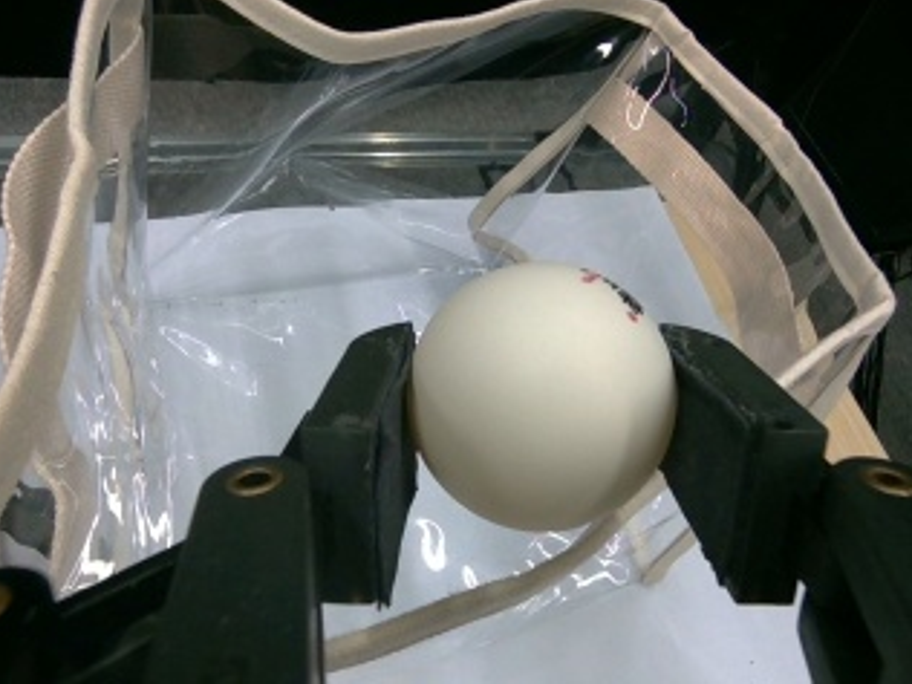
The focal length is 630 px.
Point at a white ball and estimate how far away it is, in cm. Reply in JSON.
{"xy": [541, 405], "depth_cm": 8.0}
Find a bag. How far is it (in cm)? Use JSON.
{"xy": [555, 165], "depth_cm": 31.5}
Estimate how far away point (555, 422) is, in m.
0.080
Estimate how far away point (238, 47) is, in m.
0.228
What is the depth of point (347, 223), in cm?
39.1
